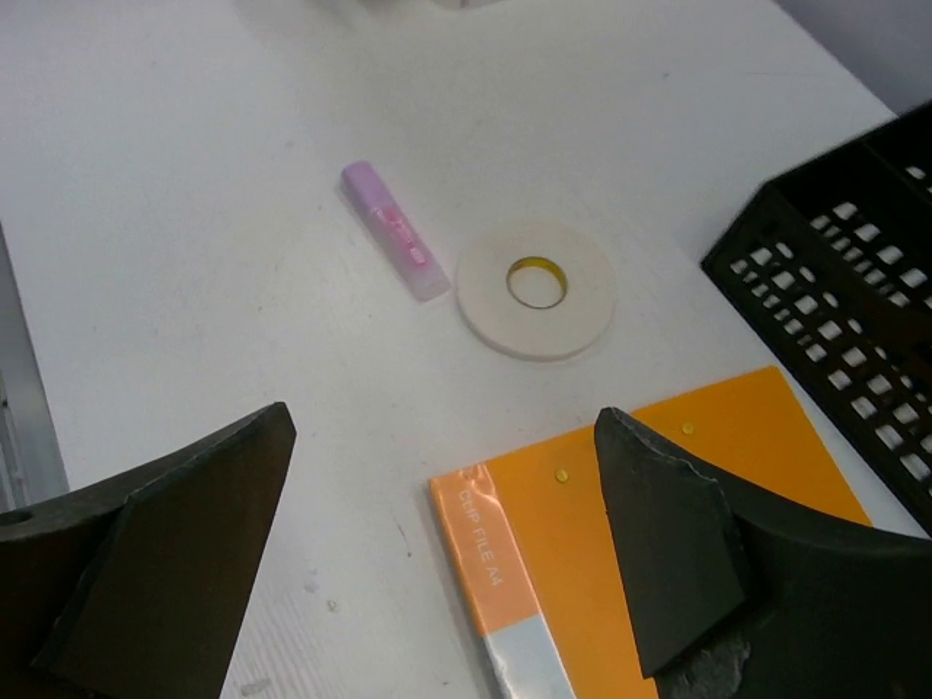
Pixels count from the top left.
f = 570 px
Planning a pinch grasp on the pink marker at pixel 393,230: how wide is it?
26 mm.

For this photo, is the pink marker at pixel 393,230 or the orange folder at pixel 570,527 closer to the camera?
The orange folder.

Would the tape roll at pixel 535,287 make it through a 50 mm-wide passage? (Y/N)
N.

